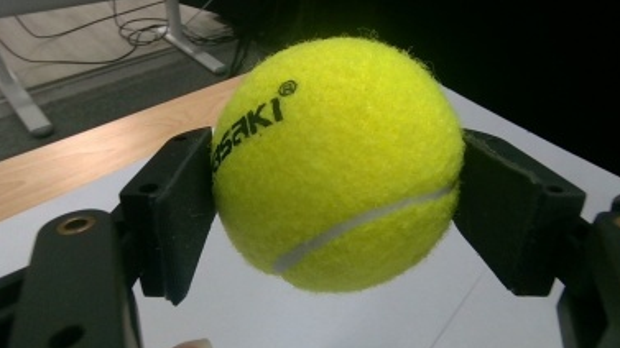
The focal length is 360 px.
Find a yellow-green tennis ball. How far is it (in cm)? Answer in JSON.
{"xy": [339, 143], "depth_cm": 6.3}
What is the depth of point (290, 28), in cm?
169.1
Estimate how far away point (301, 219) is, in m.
0.07
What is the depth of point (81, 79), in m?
1.62
